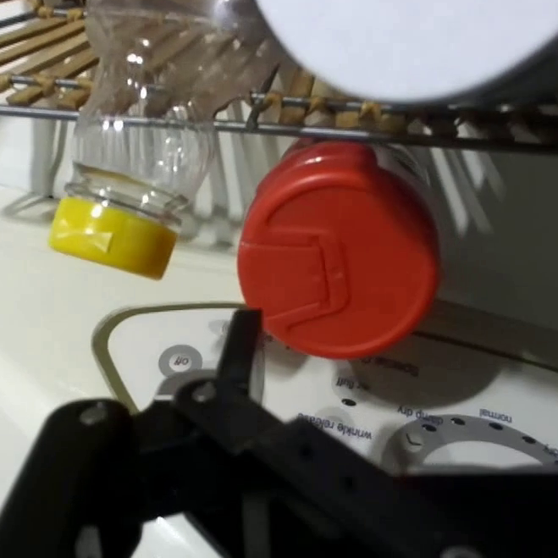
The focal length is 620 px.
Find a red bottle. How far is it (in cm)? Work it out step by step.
Position in the image: (340, 255)
Edge pixels: (334, 359), (343, 142)
Size in pixels = √((343 - 334)² + (359 - 142)²) = 217 px
Physical size ≈ 7.1 cm
Depth = focal length × physical size / size in pixels = 620 × 7.1 / 217 = 20.3 cm
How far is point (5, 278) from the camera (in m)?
0.282
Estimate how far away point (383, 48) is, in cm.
11.5
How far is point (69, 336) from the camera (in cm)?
26.5
